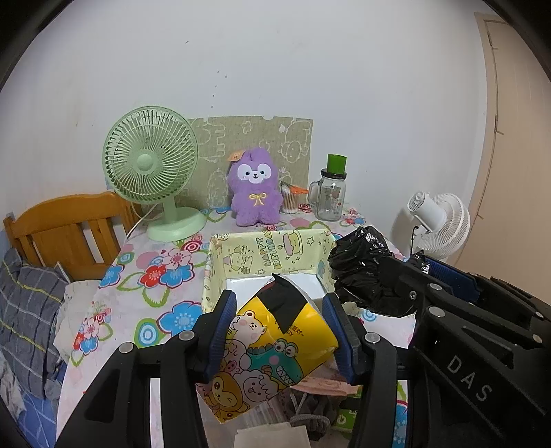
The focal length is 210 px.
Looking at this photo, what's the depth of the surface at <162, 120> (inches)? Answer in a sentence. Along the camera's viewing axis, the surface at <162, 120> is 12.3 inches out.
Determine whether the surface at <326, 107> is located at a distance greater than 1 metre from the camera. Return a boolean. False
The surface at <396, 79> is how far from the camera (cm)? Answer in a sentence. The distance from the camera to the surface at <396, 79> is 50.8 centimetres.
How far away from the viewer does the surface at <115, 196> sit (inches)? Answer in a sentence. The surface at <115, 196> is at a depth of 20.1 inches.
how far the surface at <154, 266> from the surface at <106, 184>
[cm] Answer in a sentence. Between the surface at <154, 266> and the surface at <106, 184>, the distance is 40.1 centimetres.
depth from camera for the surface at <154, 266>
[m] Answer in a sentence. The depth of the surface at <154, 266> is 0.397 metres.
